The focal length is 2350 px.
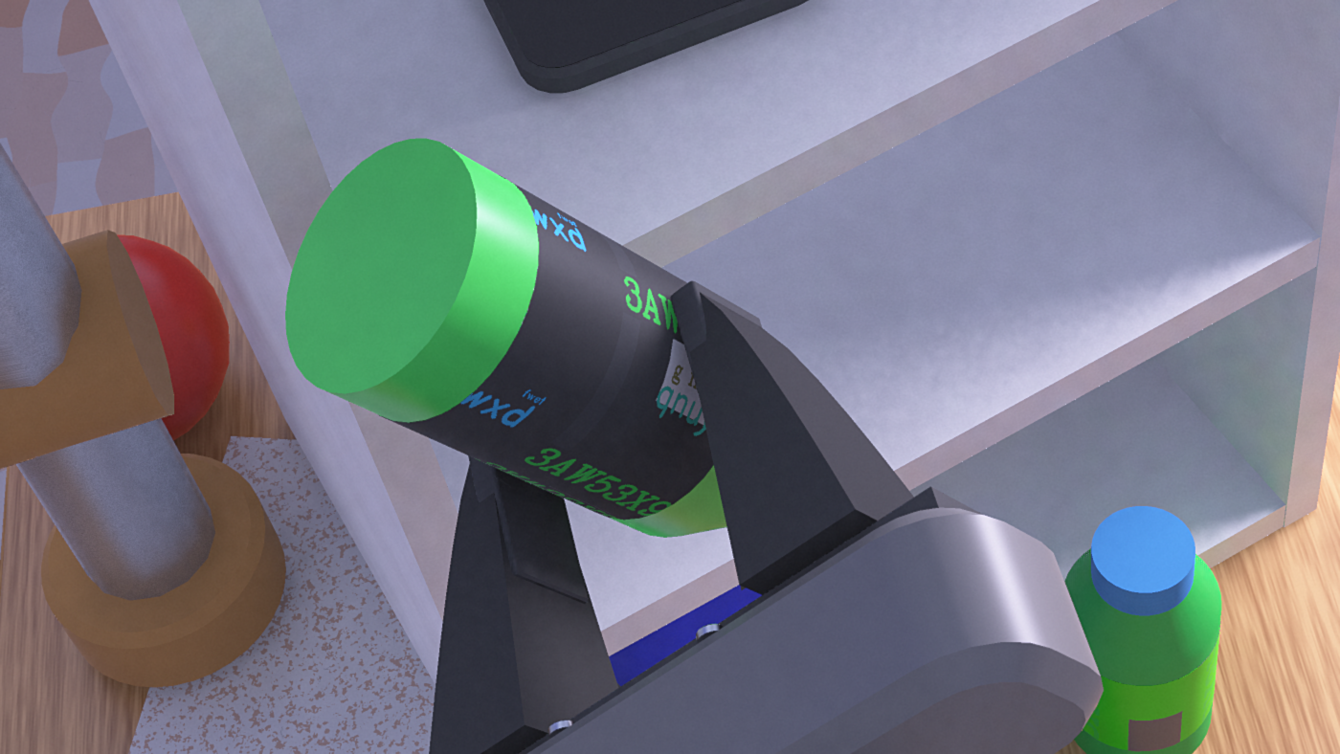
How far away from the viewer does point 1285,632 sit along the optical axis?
0.774 m

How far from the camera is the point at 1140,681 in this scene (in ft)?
2.308

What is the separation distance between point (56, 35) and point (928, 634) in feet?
6.994

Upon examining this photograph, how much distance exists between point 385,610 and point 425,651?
79 mm

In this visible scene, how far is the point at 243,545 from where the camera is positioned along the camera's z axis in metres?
0.808

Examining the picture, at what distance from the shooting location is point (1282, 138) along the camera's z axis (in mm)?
665

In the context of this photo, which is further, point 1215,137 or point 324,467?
point 324,467

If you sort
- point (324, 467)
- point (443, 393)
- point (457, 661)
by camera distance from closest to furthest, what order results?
point (443, 393) < point (457, 661) < point (324, 467)

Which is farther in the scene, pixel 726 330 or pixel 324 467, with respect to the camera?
pixel 324 467

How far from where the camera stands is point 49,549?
0.819 metres

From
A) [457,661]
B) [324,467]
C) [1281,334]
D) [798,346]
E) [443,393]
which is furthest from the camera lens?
[324,467]

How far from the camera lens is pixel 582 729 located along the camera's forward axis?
390mm

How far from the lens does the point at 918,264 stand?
687 millimetres

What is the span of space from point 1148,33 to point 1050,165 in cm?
5.1

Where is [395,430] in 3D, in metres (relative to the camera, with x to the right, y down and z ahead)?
(-0.062, 0.012, 0.527)

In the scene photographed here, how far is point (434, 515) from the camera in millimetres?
556

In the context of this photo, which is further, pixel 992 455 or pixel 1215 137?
pixel 992 455

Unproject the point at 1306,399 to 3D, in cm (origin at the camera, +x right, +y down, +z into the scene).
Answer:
(20.0, 0.7, 73.8)

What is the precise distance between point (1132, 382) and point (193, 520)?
32.8 cm

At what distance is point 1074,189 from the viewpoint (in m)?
0.696

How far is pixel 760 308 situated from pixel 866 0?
0.148m

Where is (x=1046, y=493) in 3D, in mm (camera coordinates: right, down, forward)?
(129, 40, 801)

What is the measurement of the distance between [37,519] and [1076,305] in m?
0.412
